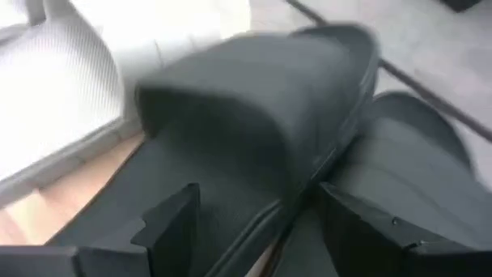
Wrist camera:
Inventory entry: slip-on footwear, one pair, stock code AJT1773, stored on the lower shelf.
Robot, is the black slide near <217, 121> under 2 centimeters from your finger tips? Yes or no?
No.
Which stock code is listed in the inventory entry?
The listed stock code is AJT1773.
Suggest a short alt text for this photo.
Gripper close to dark slide sandals
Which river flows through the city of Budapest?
The Danube
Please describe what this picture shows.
A blurry close-up shows dark slip-on sandals above black gripper fingers, with a pale ribbed object at the upper left.
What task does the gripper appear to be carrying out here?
It seems to be reaching for or handling a dark slide sandal.
